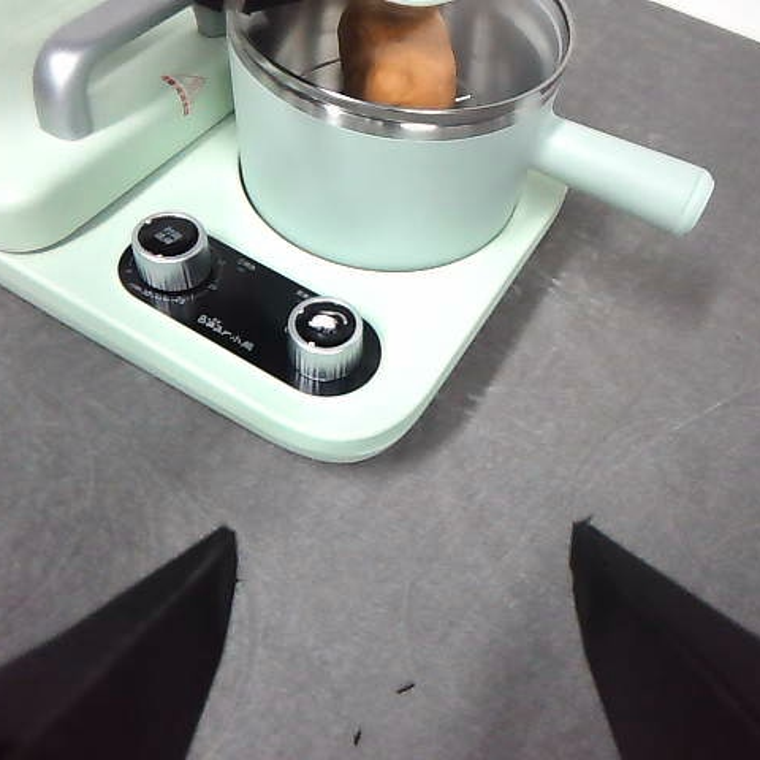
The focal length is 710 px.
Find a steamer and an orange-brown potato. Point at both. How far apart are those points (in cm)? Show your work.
Steamer: at (388, 181), depth ~ 31.0 cm
Orange-brown potato: at (396, 54), depth ~ 32.3 cm
Difference in the image plane ~ 6.0 cm
Depth difference = 32.3 - 31.0 = 1.3 cm
Distance = sqrt(difference in the image plane**2 + depth difference**2) = sqrt(6.0**2 + 1.3**2) = 6.1 cm
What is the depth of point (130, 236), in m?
0.350
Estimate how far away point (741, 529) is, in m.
0.361
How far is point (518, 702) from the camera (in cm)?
30.3
